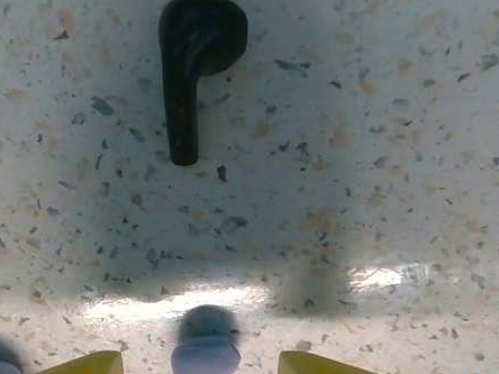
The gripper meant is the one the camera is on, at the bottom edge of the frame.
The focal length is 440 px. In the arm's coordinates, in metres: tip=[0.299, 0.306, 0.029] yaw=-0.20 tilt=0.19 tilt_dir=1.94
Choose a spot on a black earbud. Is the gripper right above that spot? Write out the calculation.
Black earbud: at (203, 25)
Where the gripper would land: (205, 340)
Error right in the picture ≈ 0.000 m
Error up in the picture ≈ 0.068 m
Picture right, in the arm's axes = (cos(yaw), sin(yaw)) = (cos(-0.20), sin(-0.20)) = (0.980, -0.199)
Picture up, in the arm's axes = (-sin(yaw), cos(yaw)) = (0.199, 0.980)
Move = error right · picture right + error up · picture up = 0.000 · (0.980, -0.199) + 0.068 · (0.199, 0.980) = (0.014, 0.067) m
Target = tip + move = (0.299, 0.306) + (0.014, 0.067) = (0.313, 0.373) m
Length of the move = √(0.014² + 0.067²) = 0.068 m
Lined up (within 0.02 m)? 0.068 ≥ 0.02, so no
